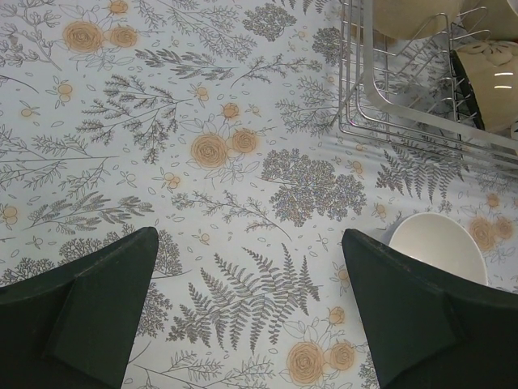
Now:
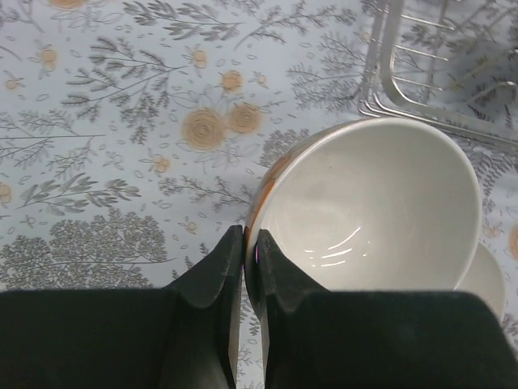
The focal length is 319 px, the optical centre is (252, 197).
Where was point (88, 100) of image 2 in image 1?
[102, 126]
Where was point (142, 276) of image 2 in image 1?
[158, 292]
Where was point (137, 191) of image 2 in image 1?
[151, 207]
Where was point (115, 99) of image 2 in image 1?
[128, 125]
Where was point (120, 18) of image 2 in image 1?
[132, 61]
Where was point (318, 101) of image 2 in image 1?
[303, 127]
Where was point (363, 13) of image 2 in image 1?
[326, 63]
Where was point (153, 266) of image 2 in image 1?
[168, 280]
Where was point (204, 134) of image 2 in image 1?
[210, 154]
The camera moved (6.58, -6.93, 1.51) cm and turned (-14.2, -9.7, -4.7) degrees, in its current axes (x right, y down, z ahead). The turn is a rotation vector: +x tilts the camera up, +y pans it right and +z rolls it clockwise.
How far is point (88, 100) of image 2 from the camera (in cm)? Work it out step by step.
In image 1: (102, 126)
Lens distortion: small
With the camera's turn undone = (102, 126) rotated by (14.2, 9.7, 4.7) degrees = (163, 33)
Shift in x = 163 - 88 = 75 px
Pixels from centre = 163 - 252 = -89 px
Depth = (focal length * move right - pixels from centre * move ahead) / shift = (319 * 6.58 - (-89) * 1.51) / 75 = (2099.02 - (-134.39)) / 75 = 2233.41 / 75 = 29.8 cm
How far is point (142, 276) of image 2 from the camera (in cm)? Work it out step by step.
In image 1: (158, 292)
Lens distortion: small
With the camera's turn undone = (158, 292) rotated by (14.2, 9.7, 4.7) degrees = (213, 203)
Shift in y = 203 - 276 = -73 px
Pixels from centre = 203 - 197 = 6 px
Depth = (focal length * move down - pixels from centre * move ahead) / shift = (319 * (-6.93) - 6 * 1.51) / (-73) = (-2210.67 - 9.06) / (-73) = -2219.73 / (-73) = 30.4 cm
